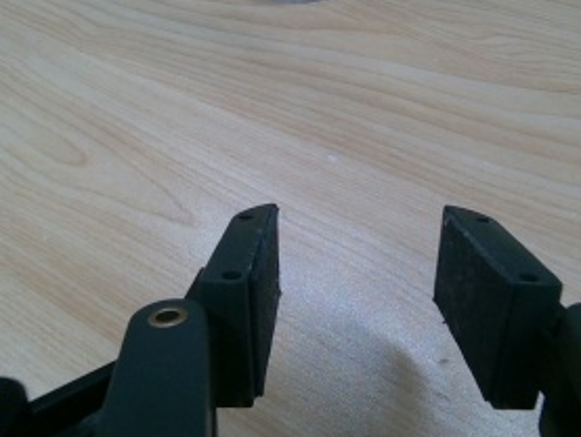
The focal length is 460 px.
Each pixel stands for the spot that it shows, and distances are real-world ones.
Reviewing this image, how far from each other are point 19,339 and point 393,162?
0.410 ft

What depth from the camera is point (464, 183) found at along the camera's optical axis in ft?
0.50

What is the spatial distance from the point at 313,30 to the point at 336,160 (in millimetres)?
83

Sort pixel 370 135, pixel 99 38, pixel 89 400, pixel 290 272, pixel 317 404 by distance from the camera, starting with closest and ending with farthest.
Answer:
pixel 89 400 → pixel 317 404 → pixel 290 272 → pixel 370 135 → pixel 99 38

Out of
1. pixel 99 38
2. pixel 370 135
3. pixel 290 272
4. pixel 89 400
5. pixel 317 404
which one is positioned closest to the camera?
pixel 89 400

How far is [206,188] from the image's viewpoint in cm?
15.5

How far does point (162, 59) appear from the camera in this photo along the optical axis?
0.20m

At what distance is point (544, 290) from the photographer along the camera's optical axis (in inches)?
2.67

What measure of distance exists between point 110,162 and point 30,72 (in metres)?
0.07

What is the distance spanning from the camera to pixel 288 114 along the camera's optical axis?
0.18 metres

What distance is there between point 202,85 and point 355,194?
82 millimetres

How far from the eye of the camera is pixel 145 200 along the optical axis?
153 mm

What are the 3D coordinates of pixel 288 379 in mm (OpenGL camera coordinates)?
(0, -41, -116)

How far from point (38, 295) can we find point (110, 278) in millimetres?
19

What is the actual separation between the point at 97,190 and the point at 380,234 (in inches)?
3.71

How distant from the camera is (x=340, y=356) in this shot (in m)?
0.12

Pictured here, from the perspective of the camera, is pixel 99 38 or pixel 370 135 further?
pixel 99 38

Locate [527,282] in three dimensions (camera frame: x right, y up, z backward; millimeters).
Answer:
(37, -10, -68)

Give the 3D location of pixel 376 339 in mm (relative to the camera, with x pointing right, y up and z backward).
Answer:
(23, -33, -121)

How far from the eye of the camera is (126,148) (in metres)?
0.17

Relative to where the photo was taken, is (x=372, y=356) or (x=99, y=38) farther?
(x=99, y=38)

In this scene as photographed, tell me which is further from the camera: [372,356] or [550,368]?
[372,356]

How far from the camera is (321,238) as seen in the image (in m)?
0.14
